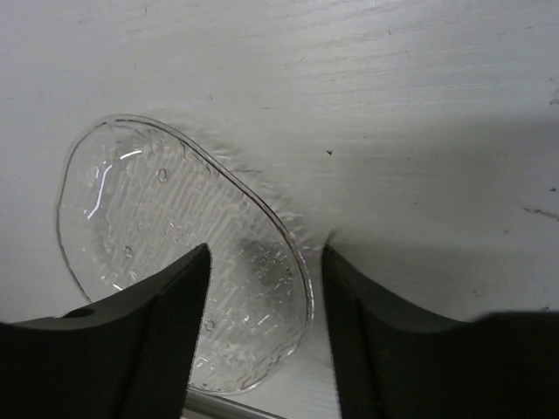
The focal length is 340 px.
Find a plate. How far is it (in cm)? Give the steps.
Pixel: (166, 243)
Opposite edges: (67, 160), (295, 347)
Size in the image = sqrt((295 - 67)^2 + (347 - 160)^2) = 295 px
True size ≈ 16.4 cm
Depth = focal length * true size / size in the image = 340 * 16.4 / 295 = 18.9 cm
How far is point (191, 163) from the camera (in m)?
0.16
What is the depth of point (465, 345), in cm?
4.2
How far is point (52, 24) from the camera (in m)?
0.16
